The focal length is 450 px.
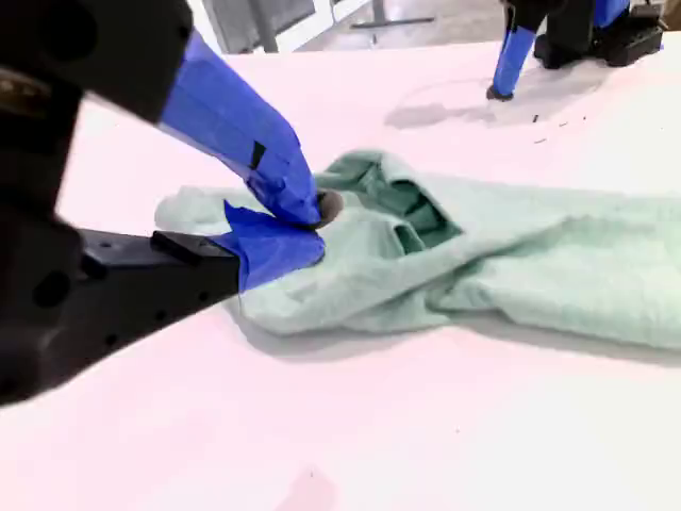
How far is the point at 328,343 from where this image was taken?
0.202 meters

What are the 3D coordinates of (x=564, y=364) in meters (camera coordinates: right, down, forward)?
(0.075, 0.049, 0.175)

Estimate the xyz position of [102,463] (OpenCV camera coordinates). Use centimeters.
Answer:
(-9.5, 8.7, 17.2)

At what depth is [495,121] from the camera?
1.236 feet

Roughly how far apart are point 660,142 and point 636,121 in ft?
0.124

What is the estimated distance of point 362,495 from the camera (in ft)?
0.485

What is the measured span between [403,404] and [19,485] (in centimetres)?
14.1

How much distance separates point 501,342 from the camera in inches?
7.41

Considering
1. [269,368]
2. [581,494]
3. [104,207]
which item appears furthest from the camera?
[104,207]

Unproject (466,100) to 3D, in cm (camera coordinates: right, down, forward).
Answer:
(9.5, -15.0, 43.0)

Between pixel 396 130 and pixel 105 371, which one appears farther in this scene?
pixel 396 130

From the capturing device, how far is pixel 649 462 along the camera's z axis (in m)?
0.142

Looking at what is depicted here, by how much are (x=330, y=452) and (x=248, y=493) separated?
0.096 ft

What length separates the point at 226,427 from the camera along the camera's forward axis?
0.177 meters

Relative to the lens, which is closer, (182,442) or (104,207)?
(182,442)

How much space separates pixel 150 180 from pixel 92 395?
0.219 meters

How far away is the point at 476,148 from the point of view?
0.344 m

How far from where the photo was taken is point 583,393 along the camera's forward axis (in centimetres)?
16.4

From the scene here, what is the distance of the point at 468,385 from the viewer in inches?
6.86

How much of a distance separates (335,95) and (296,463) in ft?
1.424

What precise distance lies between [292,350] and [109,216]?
0.204 m

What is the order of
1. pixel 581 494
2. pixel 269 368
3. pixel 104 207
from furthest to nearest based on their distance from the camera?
pixel 104 207 > pixel 269 368 > pixel 581 494
